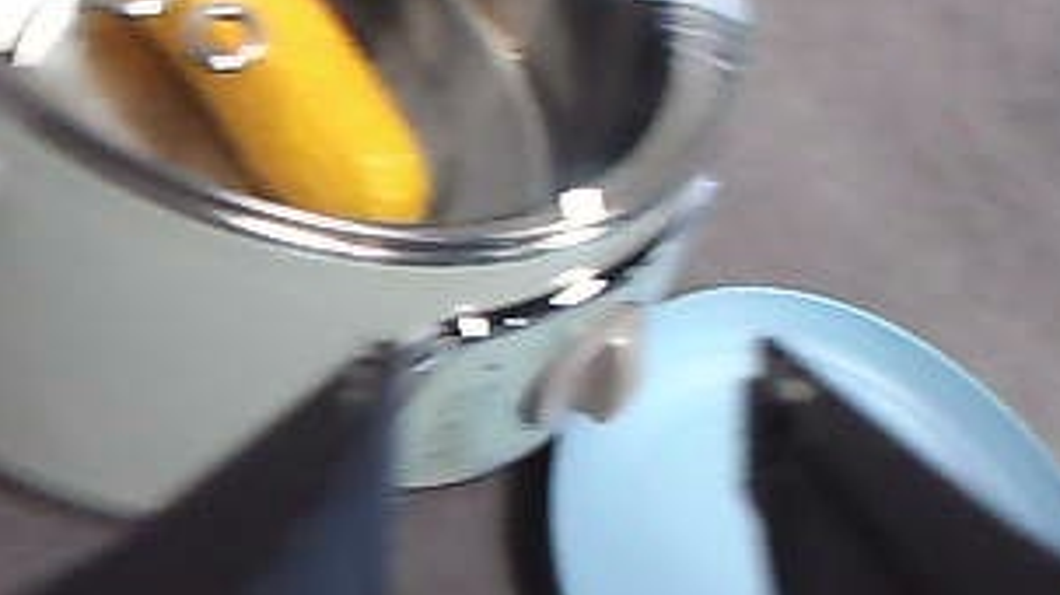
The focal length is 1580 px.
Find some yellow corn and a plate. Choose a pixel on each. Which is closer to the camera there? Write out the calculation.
Yellow corn: at (320, 138), depth ≈ 42.3 cm
Plate: at (655, 526), depth ≈ 47.2 cm
Comparison: 42.3 < 47.2
Closer to the camera: yellow corn
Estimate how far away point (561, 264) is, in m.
0.35
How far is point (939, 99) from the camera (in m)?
0.69
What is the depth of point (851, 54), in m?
0.69
